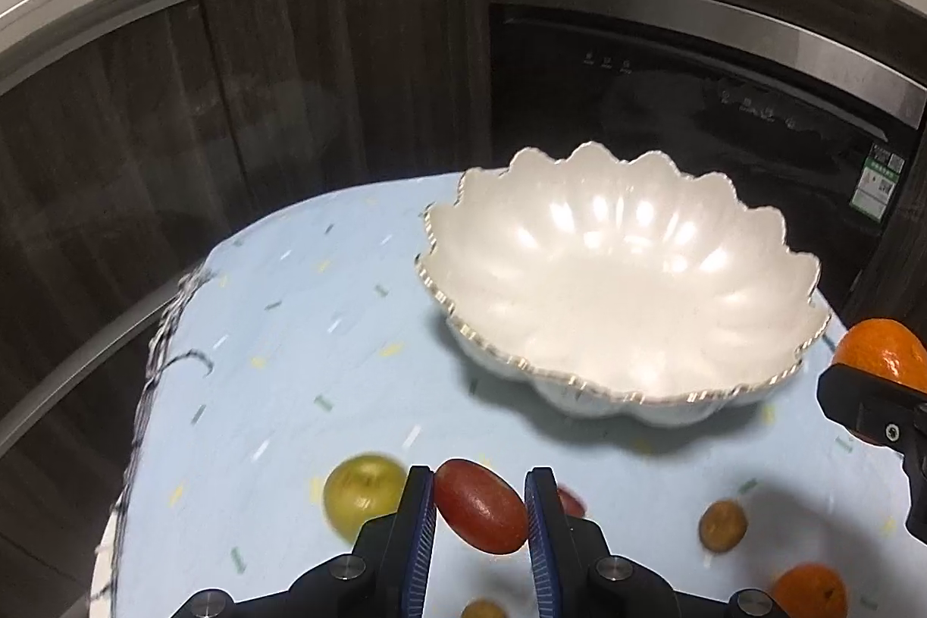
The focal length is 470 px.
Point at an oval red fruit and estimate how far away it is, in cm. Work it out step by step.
Position in the image: (481, 506)
Edge pixels: (457, 536), (502, 479)
Span in pixels = sqrt((502 - 457)**2 + (536 - 479)**2) = 73 px
Physical span ~ 1.8 cm
Distance = focal length * physical span / span in pixels = 470 * 1.8 / 73 = 11.6 cm
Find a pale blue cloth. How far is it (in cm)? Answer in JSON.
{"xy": [303, 378], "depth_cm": 30.3}
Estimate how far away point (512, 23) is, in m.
0.533
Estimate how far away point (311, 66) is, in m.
0.456
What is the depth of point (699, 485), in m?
0.239
